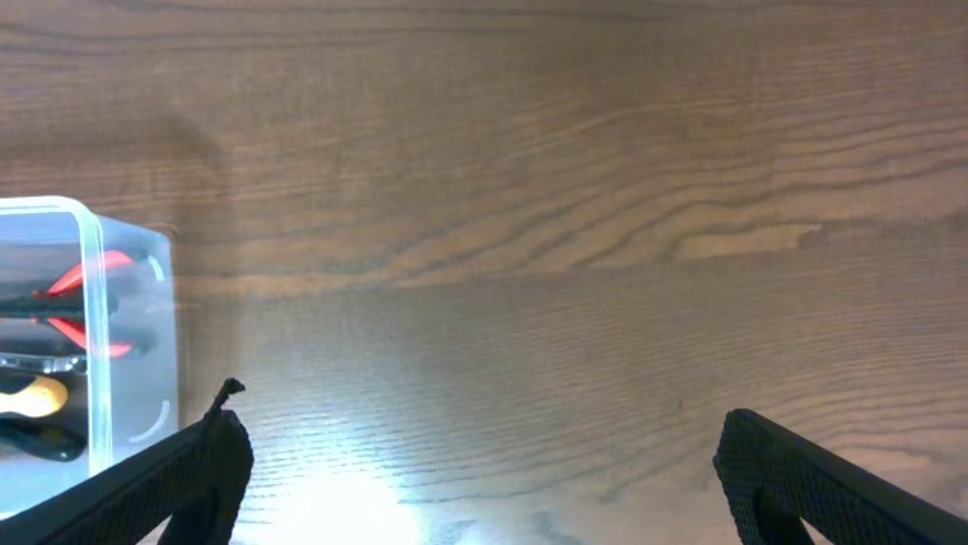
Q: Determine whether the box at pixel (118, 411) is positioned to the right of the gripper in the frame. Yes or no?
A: no
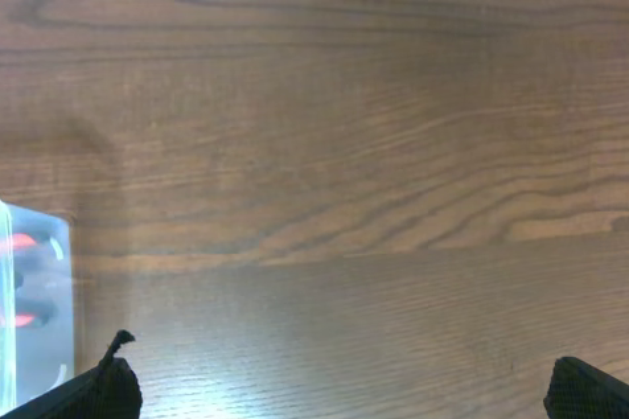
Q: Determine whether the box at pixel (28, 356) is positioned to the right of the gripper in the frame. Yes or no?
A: no
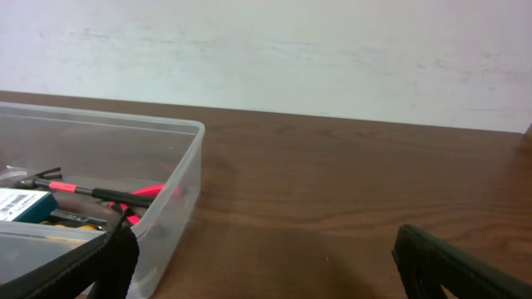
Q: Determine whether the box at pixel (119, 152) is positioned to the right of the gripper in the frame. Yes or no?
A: no
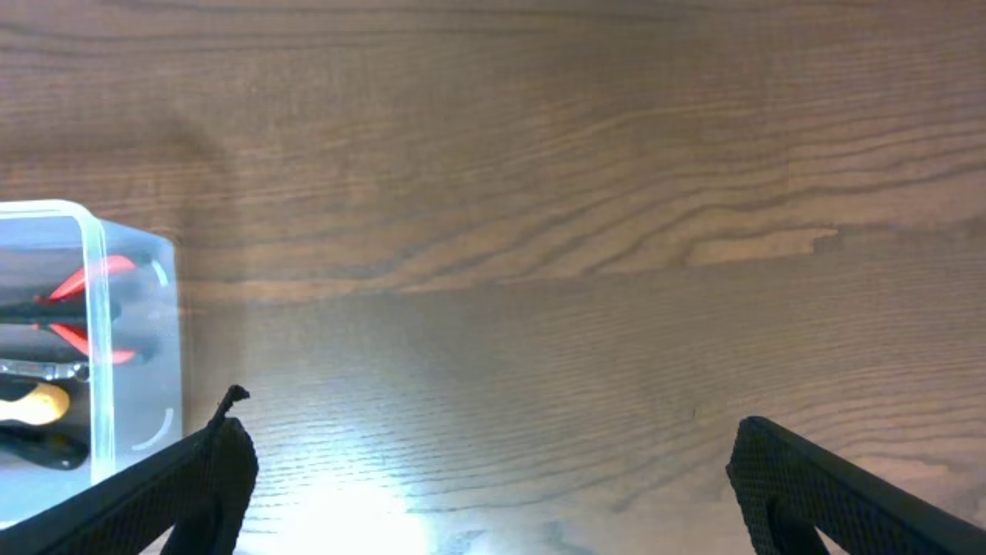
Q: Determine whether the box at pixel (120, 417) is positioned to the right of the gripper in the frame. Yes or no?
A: no
